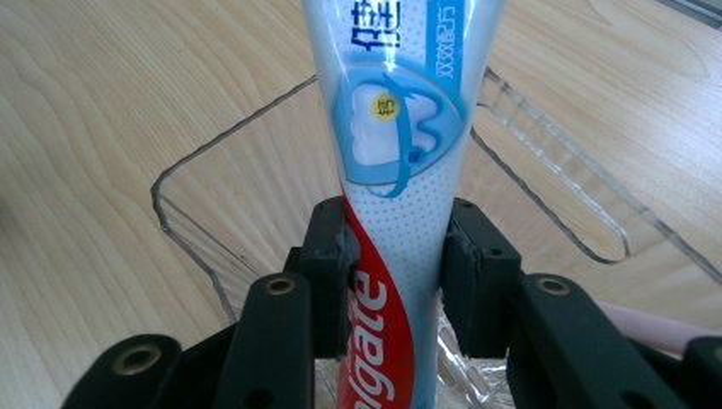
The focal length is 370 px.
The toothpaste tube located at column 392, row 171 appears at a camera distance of 0.078 metres.
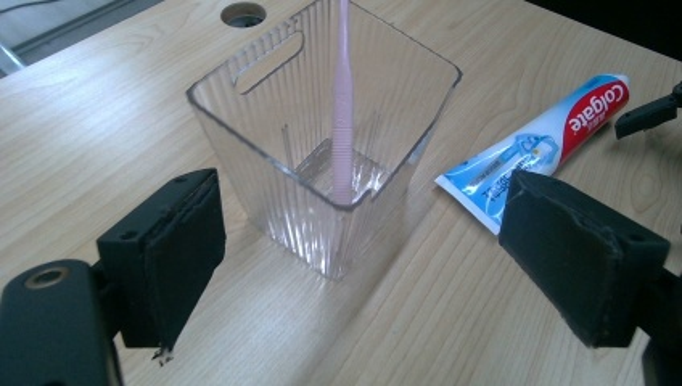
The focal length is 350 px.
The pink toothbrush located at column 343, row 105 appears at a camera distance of 0.200 metres.
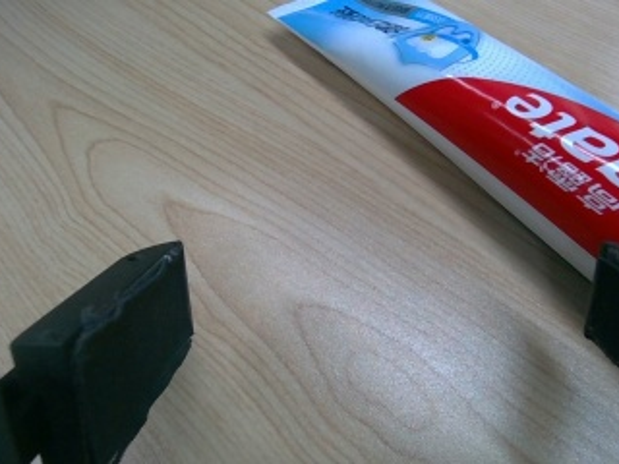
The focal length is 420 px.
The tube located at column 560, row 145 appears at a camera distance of 0.100 metres.
